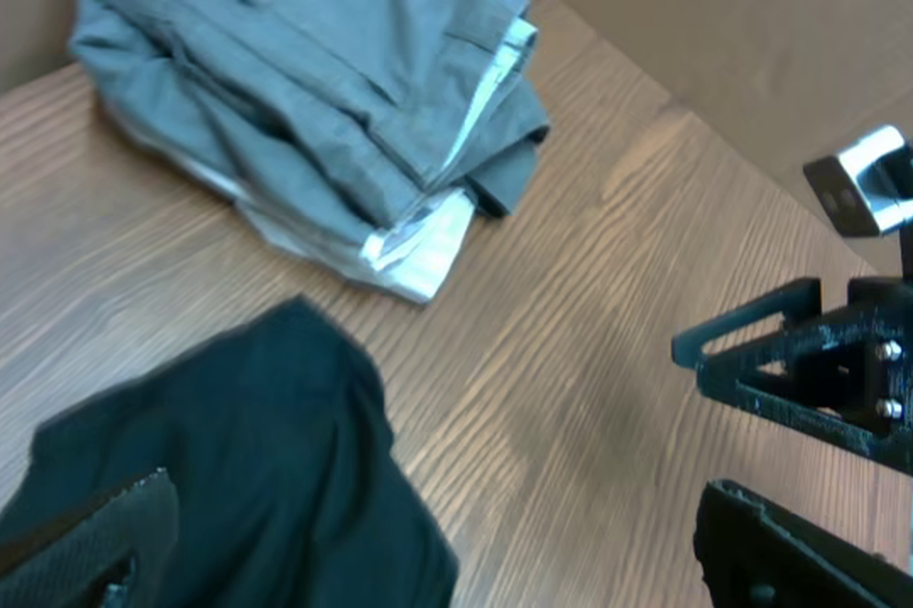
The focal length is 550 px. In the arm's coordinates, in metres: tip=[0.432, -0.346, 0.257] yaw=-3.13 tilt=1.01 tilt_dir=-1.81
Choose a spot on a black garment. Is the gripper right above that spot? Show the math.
Black garment: at (308, 531)
Where the gripper would land: (273, 572)
Error right in the image ≈ 0.016 m
Error up in the image ≈ 0.021 m
Image right, in the arm's axes = (cos(yaw), sin(yaw)) = (cos(-3.13), sin(-3.13)) = (-1.000, -0.012)
Image up, in the arm's axes = (-sin(yaw), cos(yaw)) = (0.012, -1.000)
Move = error right * image right + error up * image up = 0.016 * (-1.000, -0.012) + 0.021 * (0.012, -1.000) = (-0.016, -0.021) m
Goal = tip + move = (0.432, -0.346) + (-0.016, -0.021) = (0.416, -0.367) m
Length of the move = sqrt((-0.016)^2 + (-0.021)^2) = 0.026 m
Lined up (within 0.02 m)? 0.026 >= 0.02, so no
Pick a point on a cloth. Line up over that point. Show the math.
Cloth: at (342, 108)
Where the gripper would land: (273, 572)
Error right in the image ≈ -0.006 m (measured parallel to the ground, though from here the point appears right of the landing spot)
Error up in the image ≈ 0.254 m
Image right, in the arm's axes = (cos(yaw), sin(yaw)) = (cos(-3.13), sin(-3.13)) = (-1.000, -0.012)
Image up, in the arm's axes = (-sin(yaw), cos(yaw)) = (0.012, -1.000)
Move = error right * image right + error up * image up = -0.006 * (-1.000, -0.012) + 0.254 * (0.012, -1.000) = (0.009, -0.254) m
Goal = tip + move = (0.432, -0.346) + (0.009, -0.254) = (0.441, -0.600) m
Length of the move = sqrt(0.009^2 + (-0.254)^2) = 0.254 m
Lined up before the move (within 0.02 m)? 0.254 >= 0.02, so no
